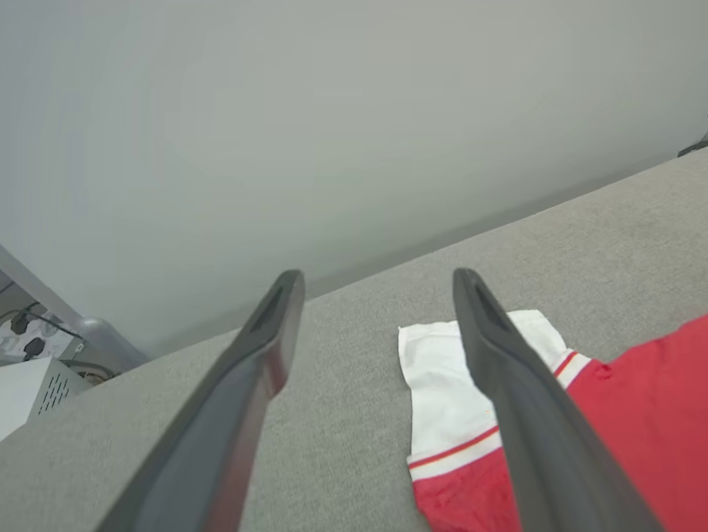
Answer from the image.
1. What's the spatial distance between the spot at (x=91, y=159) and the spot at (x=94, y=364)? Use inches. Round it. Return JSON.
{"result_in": 23}
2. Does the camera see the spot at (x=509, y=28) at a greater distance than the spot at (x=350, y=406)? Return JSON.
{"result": true}
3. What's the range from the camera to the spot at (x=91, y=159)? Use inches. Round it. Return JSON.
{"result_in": 16}
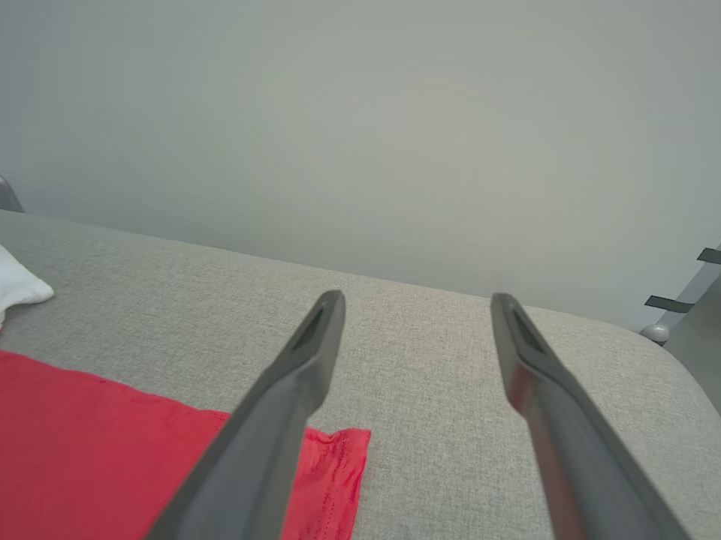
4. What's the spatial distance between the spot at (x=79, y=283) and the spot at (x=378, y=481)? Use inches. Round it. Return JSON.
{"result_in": 12}
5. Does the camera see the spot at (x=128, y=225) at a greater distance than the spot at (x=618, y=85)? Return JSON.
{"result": true}
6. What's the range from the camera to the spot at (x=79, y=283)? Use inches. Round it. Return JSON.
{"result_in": 13}
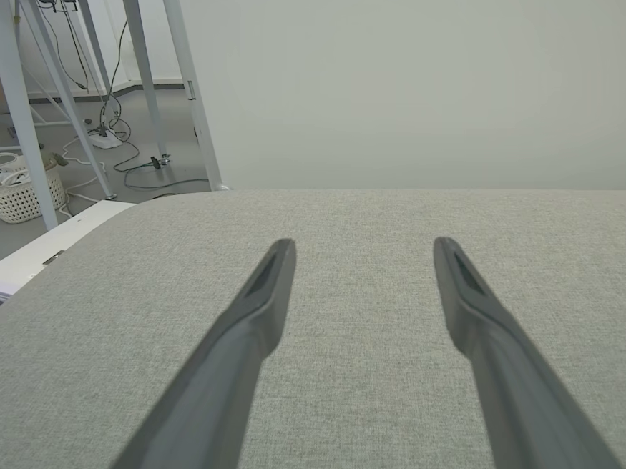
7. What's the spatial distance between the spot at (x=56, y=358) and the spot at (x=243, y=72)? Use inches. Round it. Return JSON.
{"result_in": 21}
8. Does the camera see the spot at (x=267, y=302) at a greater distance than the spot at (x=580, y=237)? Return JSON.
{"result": false}
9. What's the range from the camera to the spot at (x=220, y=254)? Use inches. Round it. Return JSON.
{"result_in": 14}
